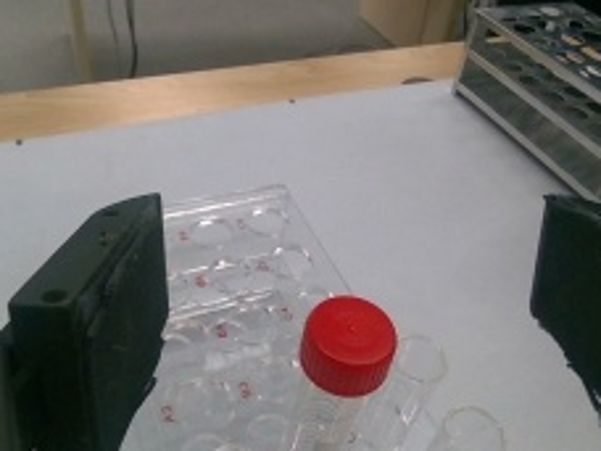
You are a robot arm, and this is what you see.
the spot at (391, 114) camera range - 451 millimeters
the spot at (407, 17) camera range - 2034 millimeters
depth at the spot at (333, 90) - 510 millimeters
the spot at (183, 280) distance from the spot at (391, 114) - 289 millimeters
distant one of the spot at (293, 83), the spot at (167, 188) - The spot at (293, 83)
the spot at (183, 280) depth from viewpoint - 208 millimeters
